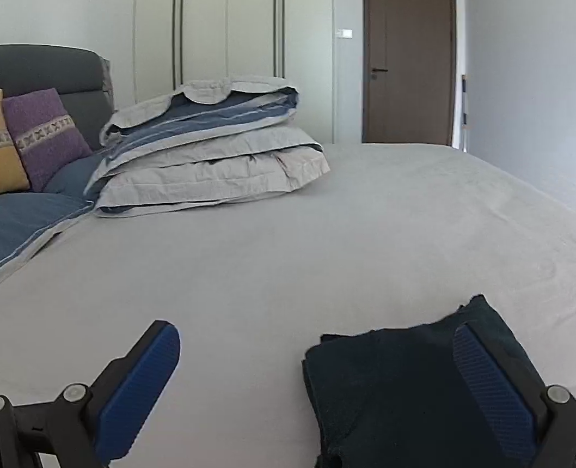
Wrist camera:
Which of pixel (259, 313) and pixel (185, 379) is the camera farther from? pixel (259, 313)
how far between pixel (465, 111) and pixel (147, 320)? approximately 3.69 m
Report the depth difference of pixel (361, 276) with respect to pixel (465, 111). approximately -2.55 m
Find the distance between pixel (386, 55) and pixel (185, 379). approximately 3.49 m
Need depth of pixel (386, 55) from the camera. approximately 3.00 m
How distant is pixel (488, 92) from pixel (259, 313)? approximately 3.18 m
